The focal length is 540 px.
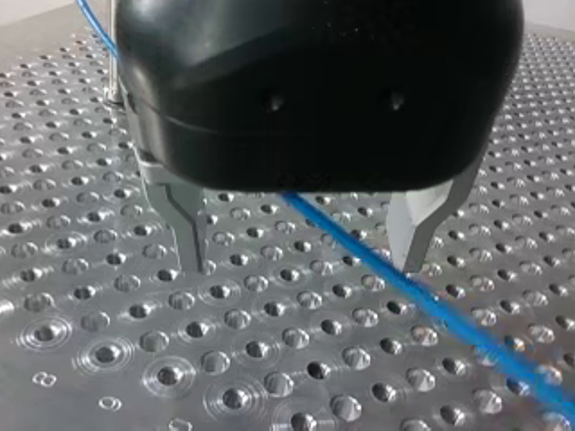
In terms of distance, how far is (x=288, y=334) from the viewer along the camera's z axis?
0.580 ft

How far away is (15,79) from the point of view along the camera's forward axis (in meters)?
0.309

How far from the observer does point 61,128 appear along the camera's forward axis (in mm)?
269

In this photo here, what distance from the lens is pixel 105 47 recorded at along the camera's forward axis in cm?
37.5

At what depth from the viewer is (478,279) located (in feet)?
0.721

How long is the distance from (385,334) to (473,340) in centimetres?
3.0

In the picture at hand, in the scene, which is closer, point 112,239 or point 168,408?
point 168,408

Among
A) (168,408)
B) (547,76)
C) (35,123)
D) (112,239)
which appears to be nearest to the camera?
(168,408)

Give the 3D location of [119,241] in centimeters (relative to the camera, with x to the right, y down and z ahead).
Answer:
(-6.3, 1.0, 20.2)

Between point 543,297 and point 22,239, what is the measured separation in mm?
197

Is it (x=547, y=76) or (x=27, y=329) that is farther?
(x=547, y=76)

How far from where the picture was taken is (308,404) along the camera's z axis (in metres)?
0.154

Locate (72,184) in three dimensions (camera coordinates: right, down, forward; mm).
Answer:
(-92, -14, 231)

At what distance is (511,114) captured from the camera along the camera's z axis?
0.386 meters

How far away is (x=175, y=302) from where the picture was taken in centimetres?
18.1

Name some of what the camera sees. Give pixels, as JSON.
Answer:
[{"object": "thin blue cable", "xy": [453, 313]}]

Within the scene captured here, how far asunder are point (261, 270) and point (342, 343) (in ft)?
0.139

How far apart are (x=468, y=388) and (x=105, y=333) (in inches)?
4.43
